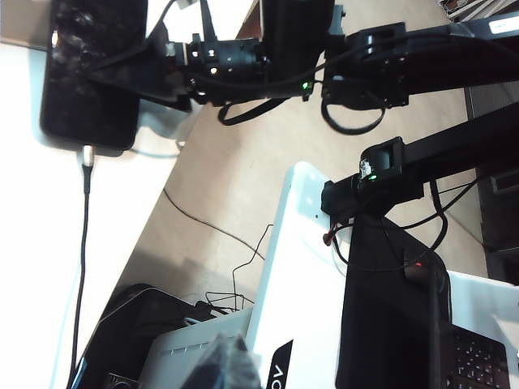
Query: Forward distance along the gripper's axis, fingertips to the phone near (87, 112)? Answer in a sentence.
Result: The axial distance from the jaws to the phone near (87, 112) is 26.2 cm.
